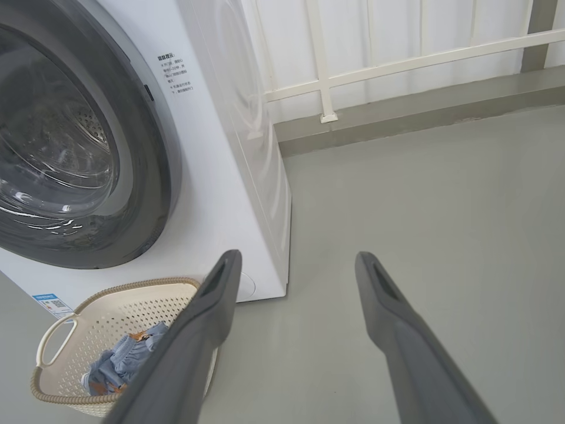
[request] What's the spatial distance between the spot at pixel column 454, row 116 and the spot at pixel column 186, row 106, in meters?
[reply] 1.040
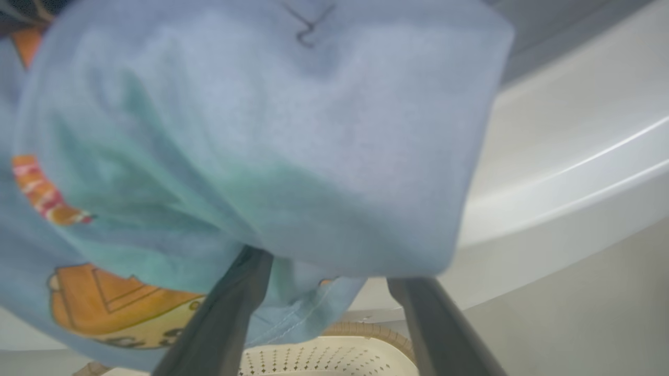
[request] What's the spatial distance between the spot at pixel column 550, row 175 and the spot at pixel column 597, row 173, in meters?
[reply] 0.019
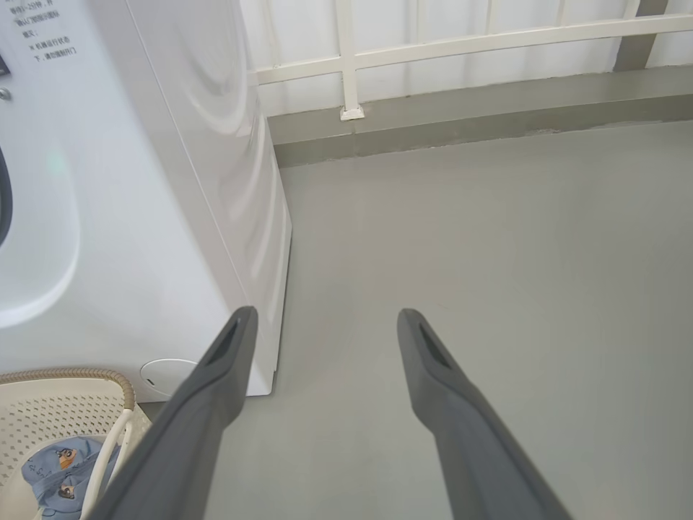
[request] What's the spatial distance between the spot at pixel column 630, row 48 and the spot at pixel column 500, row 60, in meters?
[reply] 0.362
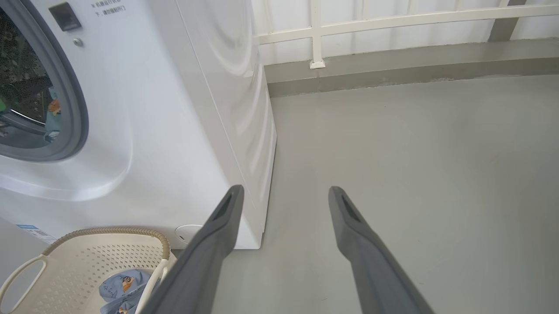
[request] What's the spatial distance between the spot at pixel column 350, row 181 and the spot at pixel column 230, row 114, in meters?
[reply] 0.374
